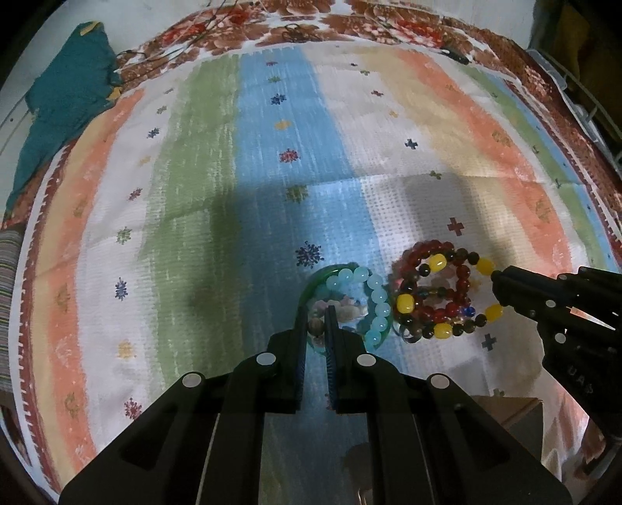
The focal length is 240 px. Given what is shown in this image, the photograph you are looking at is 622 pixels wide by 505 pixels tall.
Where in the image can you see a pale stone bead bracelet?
[316,326]

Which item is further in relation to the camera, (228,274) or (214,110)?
(214,110)

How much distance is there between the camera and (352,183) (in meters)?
0.216

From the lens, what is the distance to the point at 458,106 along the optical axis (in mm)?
286

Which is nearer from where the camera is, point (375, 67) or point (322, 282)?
point (322, 282)

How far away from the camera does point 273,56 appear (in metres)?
0.328

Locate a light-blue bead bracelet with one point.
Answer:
(375, 301)

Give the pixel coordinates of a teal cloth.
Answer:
(65,101)

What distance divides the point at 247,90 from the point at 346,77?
0.505ft

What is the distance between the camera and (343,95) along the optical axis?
0.274 m

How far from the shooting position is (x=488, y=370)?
6.16 inches

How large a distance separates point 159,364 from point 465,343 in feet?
0.851

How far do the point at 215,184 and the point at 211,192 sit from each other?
1.0 cm

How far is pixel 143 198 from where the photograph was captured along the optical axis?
213 millimetres

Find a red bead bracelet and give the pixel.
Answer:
(432, 248)

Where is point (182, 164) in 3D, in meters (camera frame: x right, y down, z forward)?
(-0.152, -0.106, 0.230)

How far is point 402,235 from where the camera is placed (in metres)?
0.198

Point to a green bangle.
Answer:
(311, 287)

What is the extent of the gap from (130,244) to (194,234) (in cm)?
7.9

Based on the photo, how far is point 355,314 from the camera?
17.5cm

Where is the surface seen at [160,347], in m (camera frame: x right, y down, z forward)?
(-0.130, 0.076, 0.160)

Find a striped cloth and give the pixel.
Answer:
[271, 175]

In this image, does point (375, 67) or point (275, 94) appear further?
point (375, 67)
